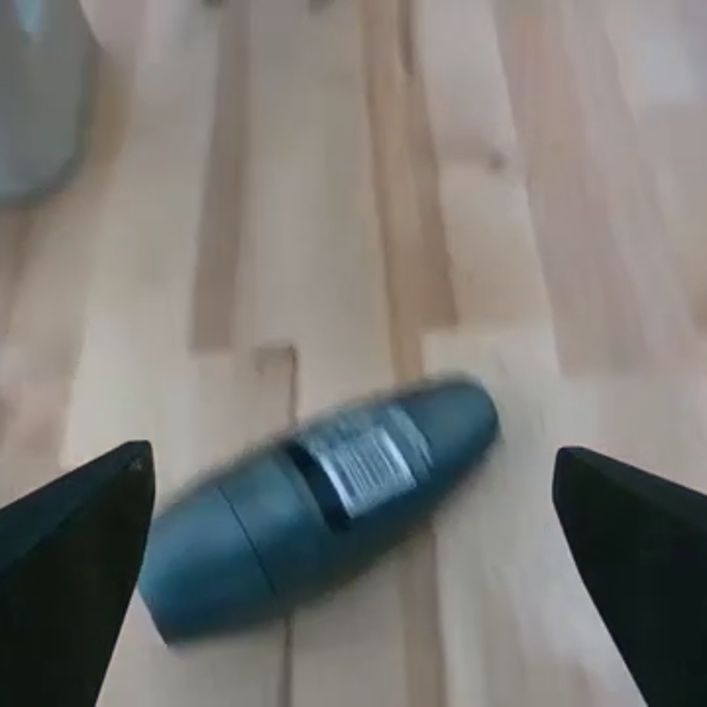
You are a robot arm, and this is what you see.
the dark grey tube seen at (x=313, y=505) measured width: 4 cm
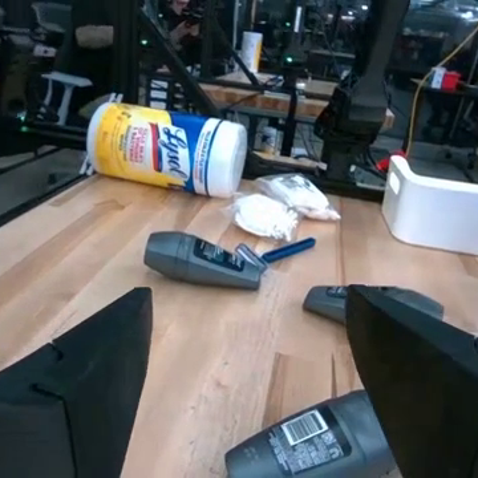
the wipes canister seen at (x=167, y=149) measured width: 10 cm
